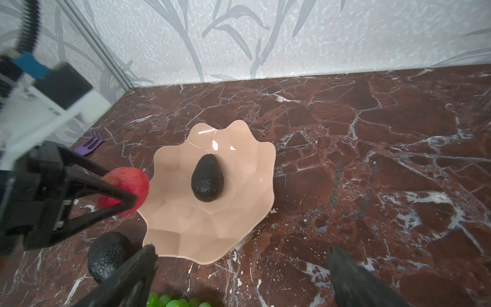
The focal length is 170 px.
(1) Which way, up or down in the image, would the bowl at (195, 230) have to slide to end up at the red fruit at (126, 178)?
Solution: up
(2) In the picture, does the red fruit at (126, 178) sit to the left or to the right of the jaws of the gripper?
Solution: left
(3) which way from the gripper is the bowl at (195, 230) in the image, left or right?
Solution: left
